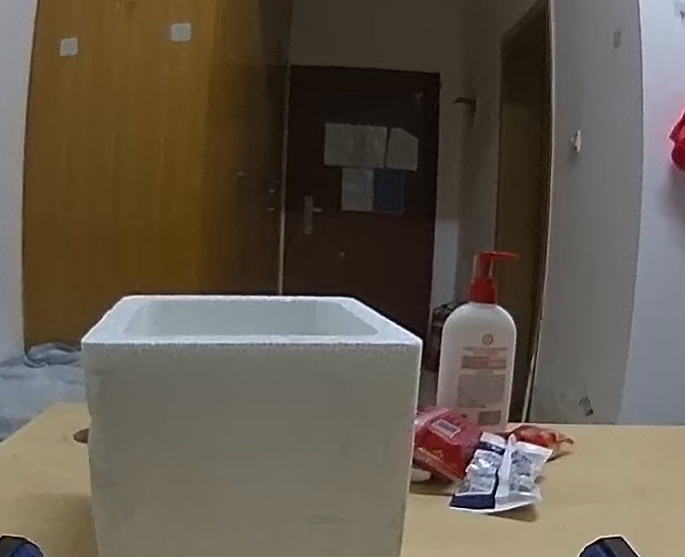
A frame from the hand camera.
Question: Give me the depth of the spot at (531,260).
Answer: Roughly 2.96 metres from the viewpoint.

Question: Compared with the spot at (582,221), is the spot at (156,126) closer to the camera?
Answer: yes

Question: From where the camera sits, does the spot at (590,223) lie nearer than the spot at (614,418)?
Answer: no

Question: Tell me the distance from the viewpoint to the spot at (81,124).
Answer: 1.77 metres, roughly.

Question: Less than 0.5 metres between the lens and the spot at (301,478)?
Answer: yes

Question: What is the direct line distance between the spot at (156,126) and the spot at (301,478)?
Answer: About 1.66 metres.

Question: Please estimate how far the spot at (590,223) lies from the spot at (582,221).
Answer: My estimate is 0.06 metres.

